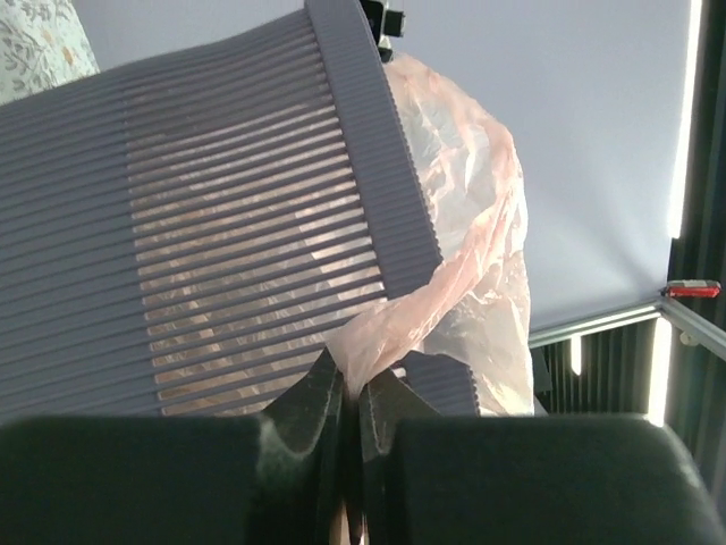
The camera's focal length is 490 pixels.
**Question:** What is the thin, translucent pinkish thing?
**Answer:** A plastic bag

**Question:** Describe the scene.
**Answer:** A dark gripper at the bottom of the view is pinching a thin, translucent pinkish plastic bag. Behind it is a grey slatted container on a plain pale surface. Dark curtain-like folds and bright strips of light are visible at the right, and a floral-patterned material is at the top left.

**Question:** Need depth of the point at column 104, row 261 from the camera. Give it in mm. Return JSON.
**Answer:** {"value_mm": 175}

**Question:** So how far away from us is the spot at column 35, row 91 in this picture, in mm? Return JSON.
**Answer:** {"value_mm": 505}

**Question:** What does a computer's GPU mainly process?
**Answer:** Graphics and parallel computations

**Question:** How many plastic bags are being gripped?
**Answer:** One plastic bag is being gripped.

